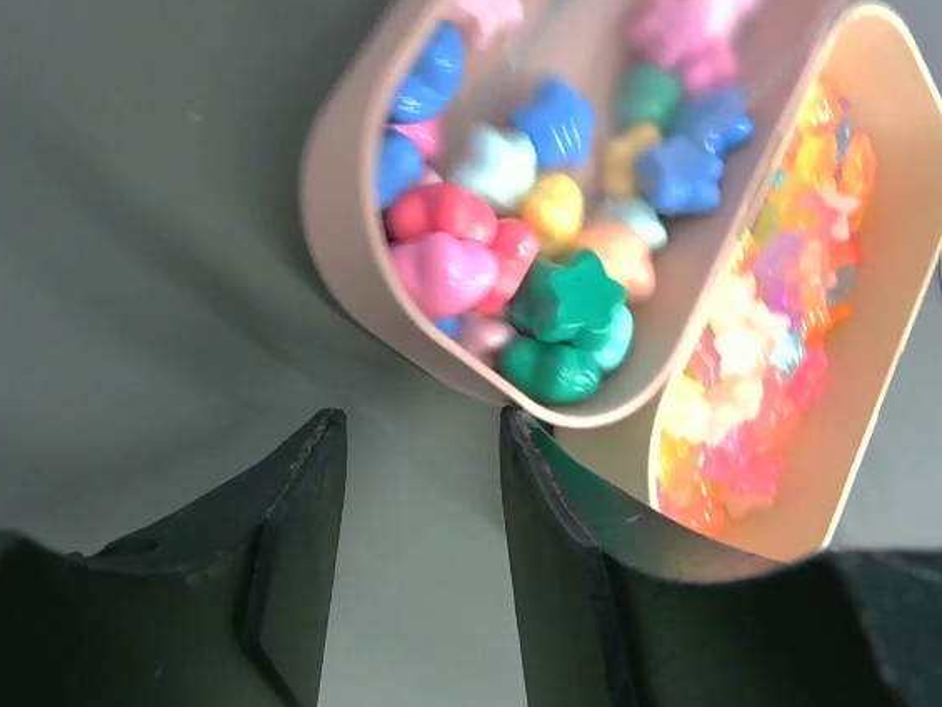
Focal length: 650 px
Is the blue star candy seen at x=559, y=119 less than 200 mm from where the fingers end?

yes

